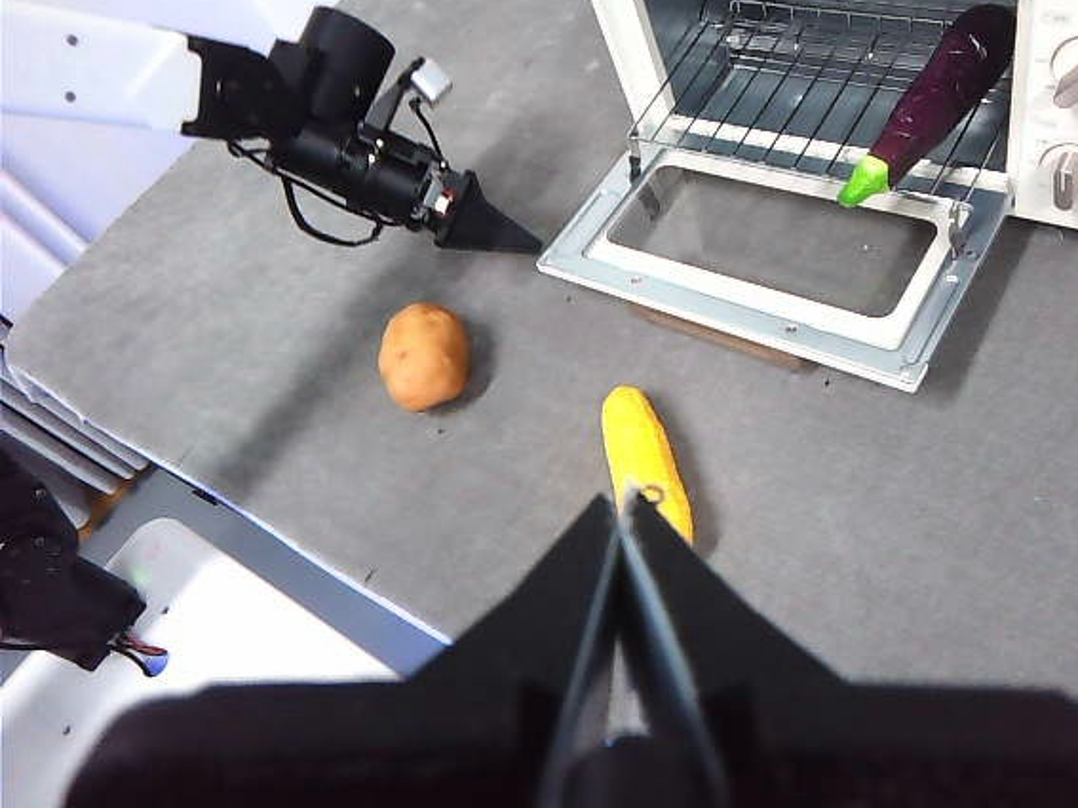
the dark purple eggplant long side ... 0.139 m
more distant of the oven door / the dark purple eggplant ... the oven door
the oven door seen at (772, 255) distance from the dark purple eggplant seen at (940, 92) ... 0.166 m
